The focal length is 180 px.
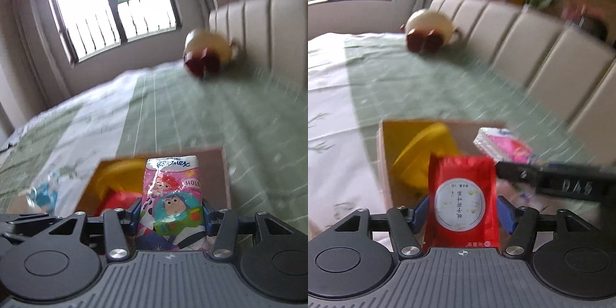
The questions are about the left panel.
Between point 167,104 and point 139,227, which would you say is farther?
point 167,104

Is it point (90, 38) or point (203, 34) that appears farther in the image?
point (90, 38)

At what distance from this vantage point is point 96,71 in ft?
5.97

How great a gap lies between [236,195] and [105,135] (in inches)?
15.54

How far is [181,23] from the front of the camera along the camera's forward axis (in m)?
1.52

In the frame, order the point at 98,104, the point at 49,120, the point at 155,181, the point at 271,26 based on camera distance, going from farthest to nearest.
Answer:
the point at 49,120 > the point at 98,104 > the point at 271,26 > the point at 155,181

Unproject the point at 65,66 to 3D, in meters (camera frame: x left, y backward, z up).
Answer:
(1.095, -1.752, 1.060)

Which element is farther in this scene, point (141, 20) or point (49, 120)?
point (141, 20)

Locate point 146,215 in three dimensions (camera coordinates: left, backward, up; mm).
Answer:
(5, -109, -40)

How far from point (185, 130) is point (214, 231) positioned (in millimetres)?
316

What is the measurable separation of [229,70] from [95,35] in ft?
5.73

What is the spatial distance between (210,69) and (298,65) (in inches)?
15.11

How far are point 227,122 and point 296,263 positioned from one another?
0.37 meters

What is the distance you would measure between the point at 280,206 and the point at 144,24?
2066mm

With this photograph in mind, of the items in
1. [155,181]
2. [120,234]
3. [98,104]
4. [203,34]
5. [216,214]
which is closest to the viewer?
[120,234]

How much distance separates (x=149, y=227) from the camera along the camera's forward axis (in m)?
0.10

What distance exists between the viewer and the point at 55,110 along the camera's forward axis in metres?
1.14

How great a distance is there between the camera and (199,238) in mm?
91

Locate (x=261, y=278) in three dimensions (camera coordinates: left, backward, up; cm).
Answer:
(-3.1, -3.5, -3.7)

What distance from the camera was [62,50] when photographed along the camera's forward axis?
64.59 inches

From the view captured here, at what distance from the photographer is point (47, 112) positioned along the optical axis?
1222 millimetres

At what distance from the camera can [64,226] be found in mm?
74

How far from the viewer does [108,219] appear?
0.09 meters
